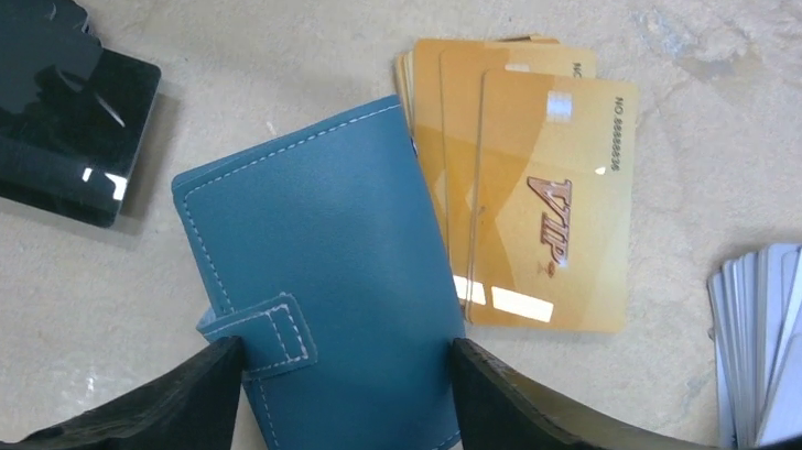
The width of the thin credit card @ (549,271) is 54 millimeters.
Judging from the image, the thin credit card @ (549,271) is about 85 millimeters long.
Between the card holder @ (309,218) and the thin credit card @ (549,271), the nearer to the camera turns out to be the card holder.
